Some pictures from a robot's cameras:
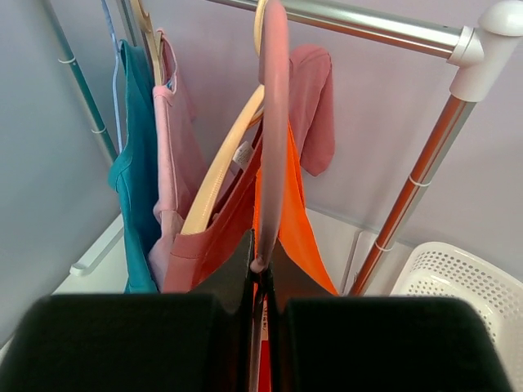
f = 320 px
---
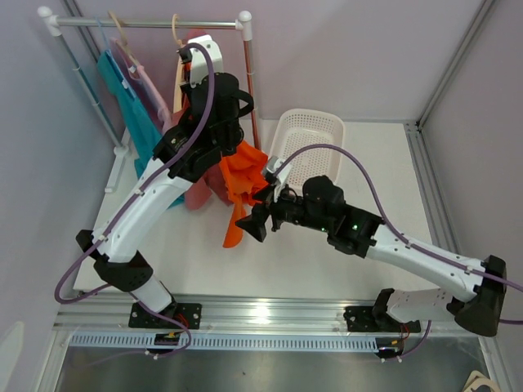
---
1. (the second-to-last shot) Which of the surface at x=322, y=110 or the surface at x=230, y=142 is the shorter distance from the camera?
The surface at x=230, y=142.
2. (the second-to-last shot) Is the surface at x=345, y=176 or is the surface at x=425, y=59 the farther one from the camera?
The surface at x=345, y=176.
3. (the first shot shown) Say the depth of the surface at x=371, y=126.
0.558m.
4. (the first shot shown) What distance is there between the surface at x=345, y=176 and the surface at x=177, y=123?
0.405m.
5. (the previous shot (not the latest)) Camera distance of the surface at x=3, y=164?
0.466m.
